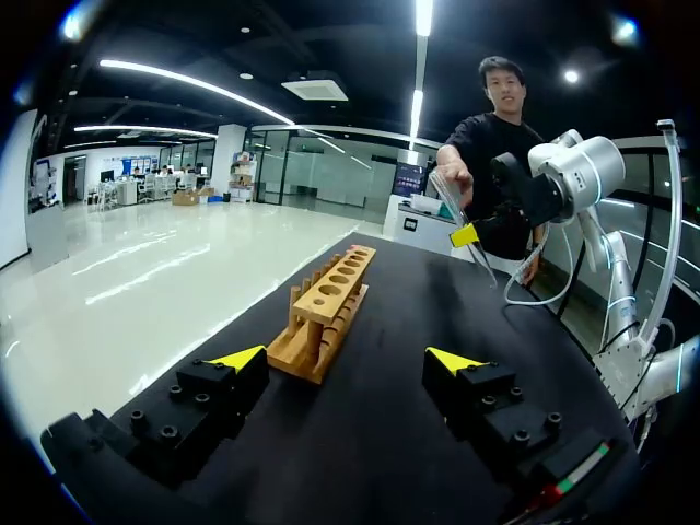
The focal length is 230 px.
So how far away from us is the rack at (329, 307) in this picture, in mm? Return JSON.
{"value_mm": 200}
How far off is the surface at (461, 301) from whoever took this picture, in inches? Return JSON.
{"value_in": 18.8}
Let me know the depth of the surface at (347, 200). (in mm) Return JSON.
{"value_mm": 5884}
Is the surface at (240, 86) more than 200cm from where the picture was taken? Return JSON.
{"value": true}
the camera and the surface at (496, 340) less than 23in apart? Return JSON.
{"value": true}
